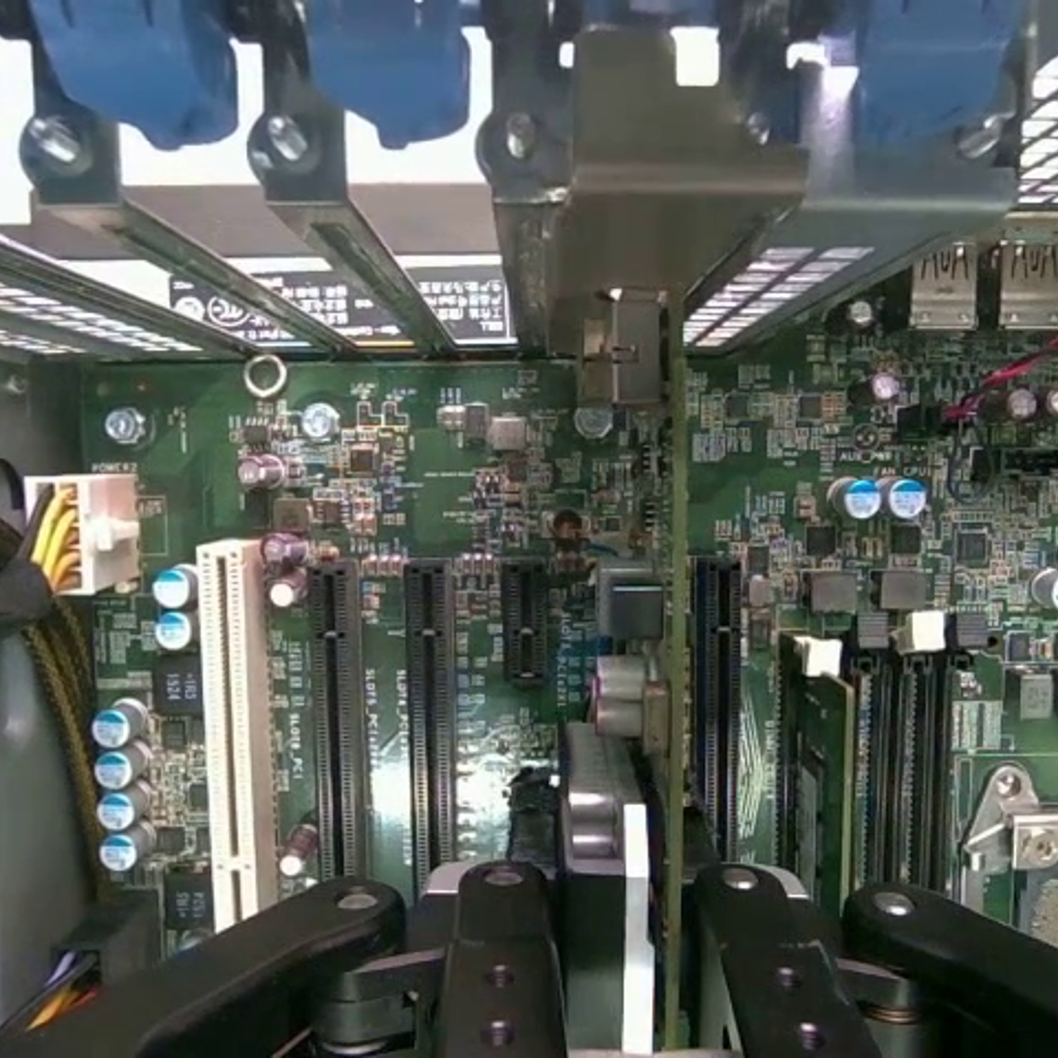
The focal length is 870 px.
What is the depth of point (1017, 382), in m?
0.186
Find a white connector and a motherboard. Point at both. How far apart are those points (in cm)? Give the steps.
White connector: pixel (102, 501), depth: about 17.0 cm
Motherboard: pixel (975, 671), depth: about 19.2 cm
Gap in the image plane: about 18.6 cm
Depth gap = 19.2 - 17.0 = 2.2 cm
Total distance = sqrt(gap in the image plane^2 + depth gap^2) = sqrt(18.6^2 + 2.2^2) = 18.7 cm
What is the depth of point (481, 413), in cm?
18.5
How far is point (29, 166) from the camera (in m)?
0.076
